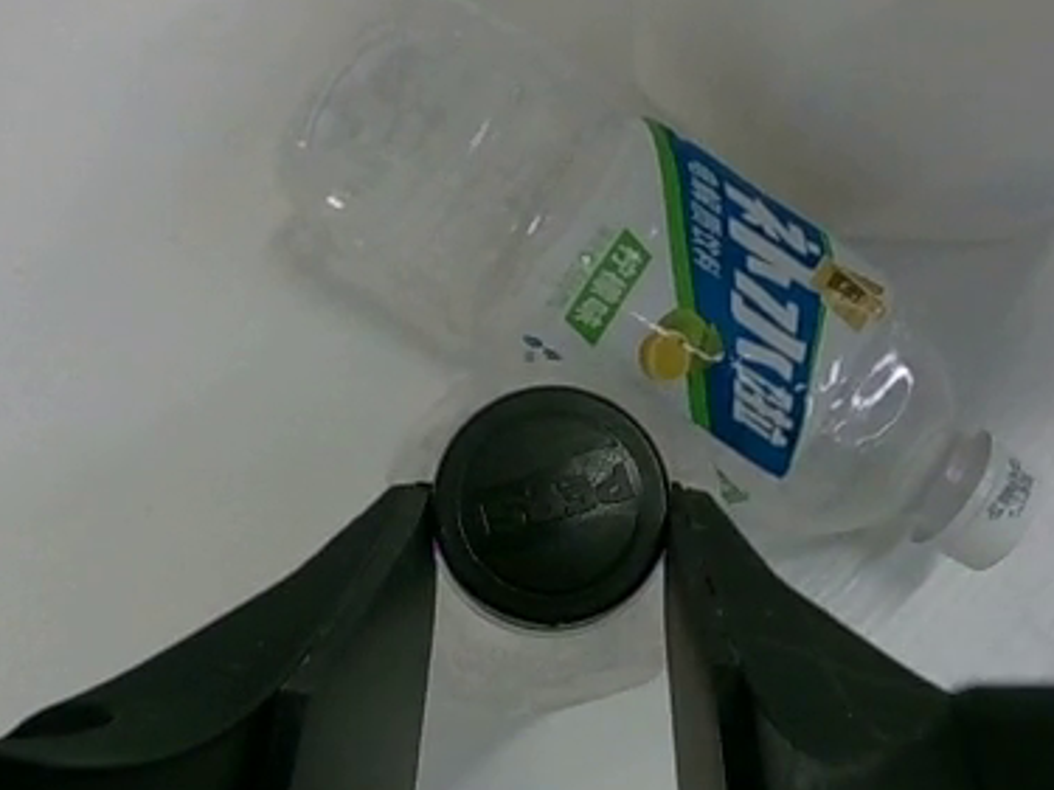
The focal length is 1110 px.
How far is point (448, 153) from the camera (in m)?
0.253
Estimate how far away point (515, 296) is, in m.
0.245
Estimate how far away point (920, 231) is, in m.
0.305
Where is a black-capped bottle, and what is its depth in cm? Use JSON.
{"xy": [552, 501], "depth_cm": 13.7}
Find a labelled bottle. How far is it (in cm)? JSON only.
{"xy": [737, 338], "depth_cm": 24.0}
